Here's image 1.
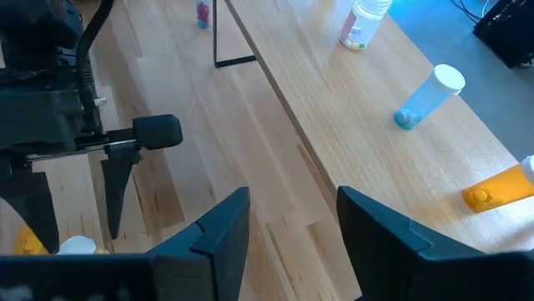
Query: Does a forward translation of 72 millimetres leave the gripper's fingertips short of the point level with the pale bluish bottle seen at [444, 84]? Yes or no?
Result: Yes.
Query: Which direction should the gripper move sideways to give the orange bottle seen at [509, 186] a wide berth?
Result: Left.
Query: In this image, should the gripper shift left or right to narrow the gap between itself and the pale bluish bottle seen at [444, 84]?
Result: Right.
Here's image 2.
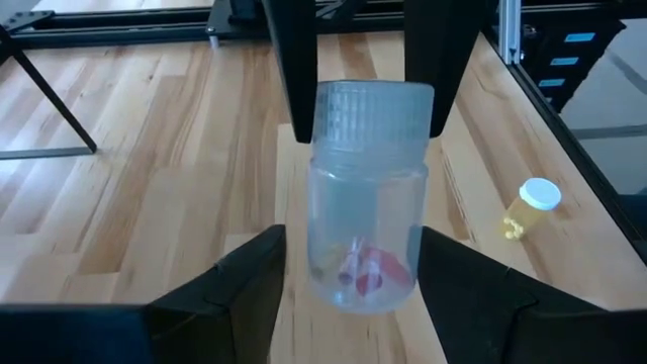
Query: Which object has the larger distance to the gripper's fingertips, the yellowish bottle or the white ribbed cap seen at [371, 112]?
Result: The yellowish bottle.
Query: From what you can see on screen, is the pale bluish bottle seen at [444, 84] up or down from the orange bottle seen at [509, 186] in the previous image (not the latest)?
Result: Up.
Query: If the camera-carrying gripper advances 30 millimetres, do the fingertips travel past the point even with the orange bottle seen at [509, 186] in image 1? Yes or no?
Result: No.
